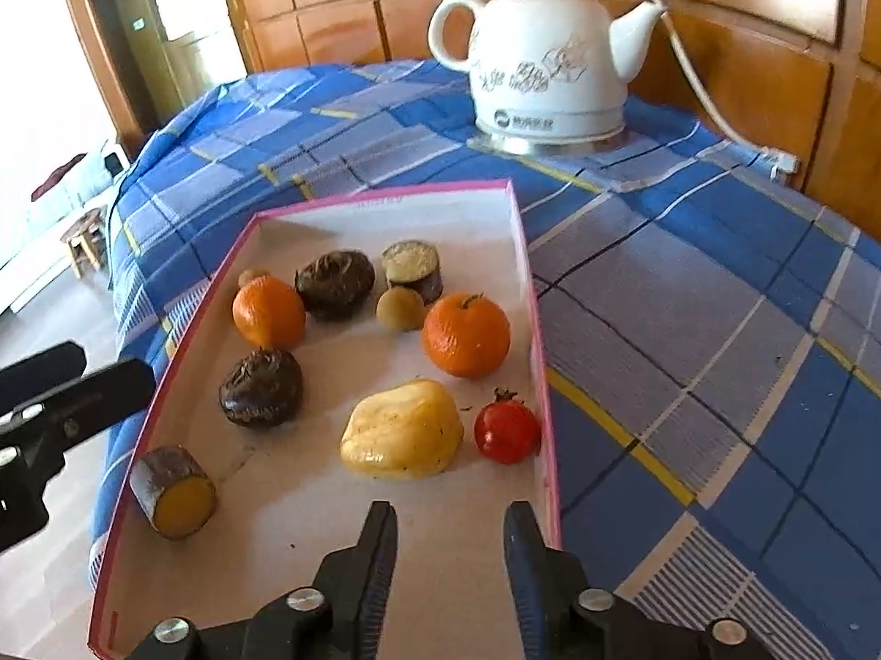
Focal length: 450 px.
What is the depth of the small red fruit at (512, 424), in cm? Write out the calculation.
Real span ≈ 2.5 cm
Opposite edges: (487, 457), (526, 407)
Apparent span = √((526 - 487)² + (457 - 407)²) = 63 px
Depth = focal length · real span / apparent span = 450 · 2.5 / 63 = 17.9 cm
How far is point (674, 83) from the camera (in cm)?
37.3
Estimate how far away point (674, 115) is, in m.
0.397
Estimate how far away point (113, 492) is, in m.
0.189
